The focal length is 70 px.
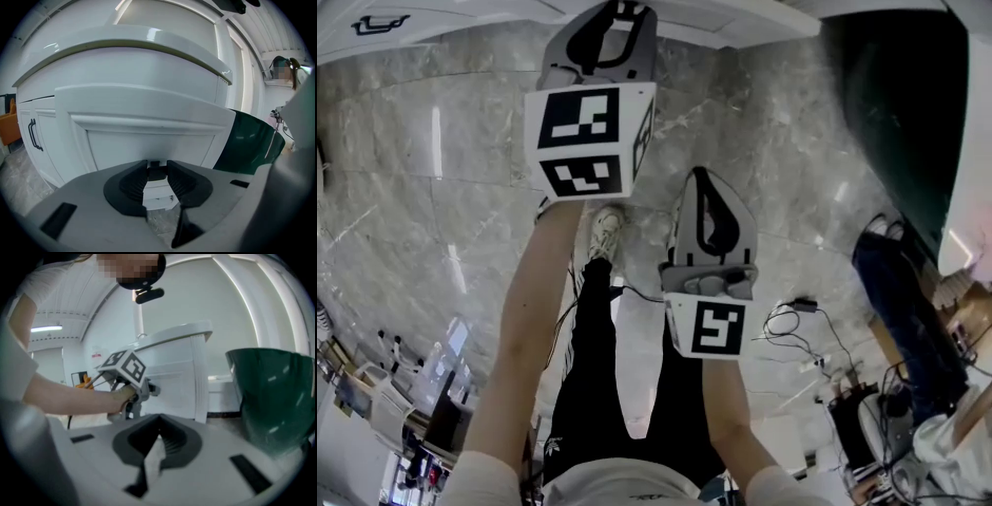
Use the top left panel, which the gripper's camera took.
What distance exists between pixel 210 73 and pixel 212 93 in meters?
0.051

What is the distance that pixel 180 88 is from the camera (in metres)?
0.135

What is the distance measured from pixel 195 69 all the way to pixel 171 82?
0.229ft

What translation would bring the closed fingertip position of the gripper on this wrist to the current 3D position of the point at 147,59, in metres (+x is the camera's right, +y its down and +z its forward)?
(-0.025, -0.180, 0.004)

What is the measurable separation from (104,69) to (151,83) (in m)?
0.094

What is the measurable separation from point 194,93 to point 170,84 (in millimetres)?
60

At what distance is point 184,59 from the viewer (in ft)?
0.394

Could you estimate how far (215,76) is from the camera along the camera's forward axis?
140 mm

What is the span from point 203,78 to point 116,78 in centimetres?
18.3

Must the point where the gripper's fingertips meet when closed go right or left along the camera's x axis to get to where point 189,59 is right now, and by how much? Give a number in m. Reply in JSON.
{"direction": "right", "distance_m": 0.061}

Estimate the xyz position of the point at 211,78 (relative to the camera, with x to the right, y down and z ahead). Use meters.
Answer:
(0.136, -0.117, 0.140)

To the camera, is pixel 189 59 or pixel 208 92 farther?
pixel 208 92

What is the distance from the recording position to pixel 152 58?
0.365 ft

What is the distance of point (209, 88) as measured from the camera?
5.77 inches

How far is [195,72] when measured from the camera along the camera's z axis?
0.428ft

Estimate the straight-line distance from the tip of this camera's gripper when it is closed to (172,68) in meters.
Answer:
0.163

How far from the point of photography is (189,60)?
122 mm

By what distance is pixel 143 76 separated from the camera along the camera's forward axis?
0.114 metres

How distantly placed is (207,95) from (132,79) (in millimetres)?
166

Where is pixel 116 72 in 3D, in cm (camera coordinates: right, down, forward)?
(-7.3, -9.6, 10.7)

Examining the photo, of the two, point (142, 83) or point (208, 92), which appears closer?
point (142, 83)

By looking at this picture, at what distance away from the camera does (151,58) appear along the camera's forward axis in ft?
0.365

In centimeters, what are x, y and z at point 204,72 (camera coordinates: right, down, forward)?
(11.1, -12.4, 13.3)
